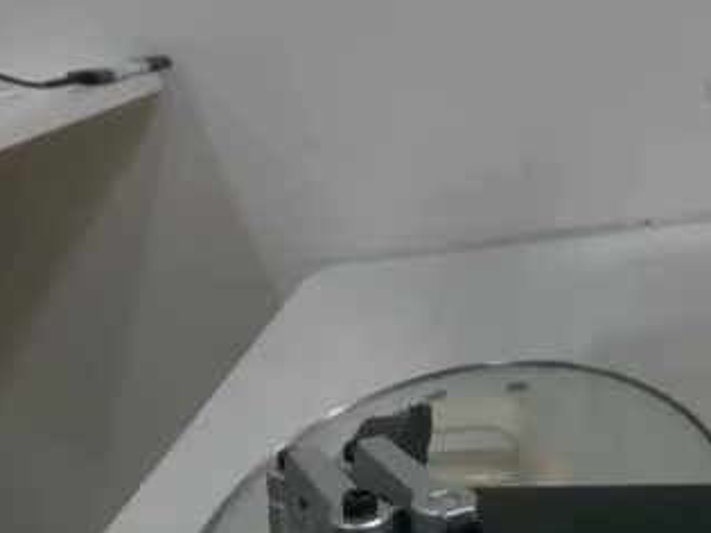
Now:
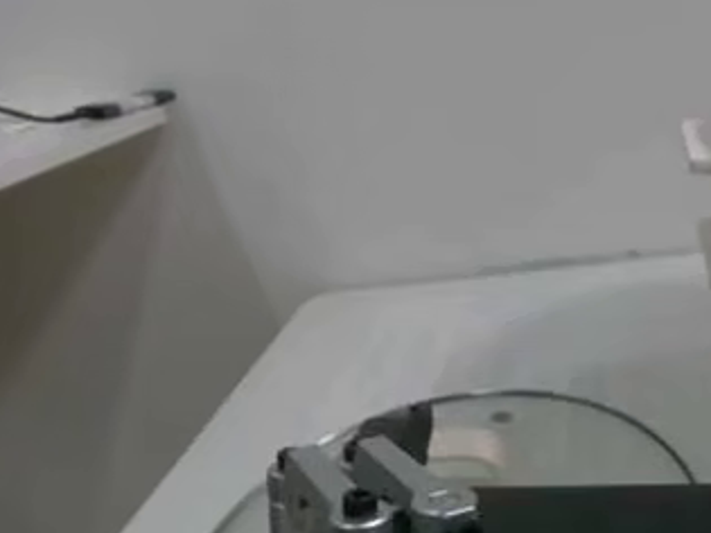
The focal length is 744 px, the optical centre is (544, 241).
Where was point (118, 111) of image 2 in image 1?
[111, 77]
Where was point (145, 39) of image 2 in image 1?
[139, 2]
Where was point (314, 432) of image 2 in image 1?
[324, 407]
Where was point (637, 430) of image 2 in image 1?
[658, 400]
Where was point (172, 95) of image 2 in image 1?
[168, 62]
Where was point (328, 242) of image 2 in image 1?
[331, 213]
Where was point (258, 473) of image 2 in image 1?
[260, 453]
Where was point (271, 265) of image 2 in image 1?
[273, 237]
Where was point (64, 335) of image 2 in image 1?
[62, 311]
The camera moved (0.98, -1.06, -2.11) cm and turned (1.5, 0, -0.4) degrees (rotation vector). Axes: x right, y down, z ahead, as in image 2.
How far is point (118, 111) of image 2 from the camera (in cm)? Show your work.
Match in image 1: (111, 77)
Lens distortion: small
Without the rotation = (111, 77) rotated by (-1.5, 0, 0.4) degrees = (114, 94)
Disparity in y = 94 - 111 = -17 px
Pixels from centre = 94 - 241 = -147 px
Depth = (focal length * move down - pixels from centre * move ahead) / disparity = (744 * (-1.06) - (-147) * (-2.11)) / (-17) = (-788.64 - 310.17) / (-17) = -1098.81 / (-17) = 64.6 cm
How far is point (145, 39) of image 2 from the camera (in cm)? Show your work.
Match in image 1: (139, 2)
Lens distortion: small
Without the rotation = (139, 2) rotated by (-1.5, 0, 0.4) degrees = (144, 21)
Disparity in y = 21 - 39 = -18 px
Pixels from centre = 21 - 241 = -220 px
Depth = (focal length * move down - pixels from centre * move ahead) / disparity = (744 * (-1.06) - (-220) * (-2.11)) / (-18) = (-788.64 - 464.2) / (-18) = -1252.84 / (-18) = 69.6 cm
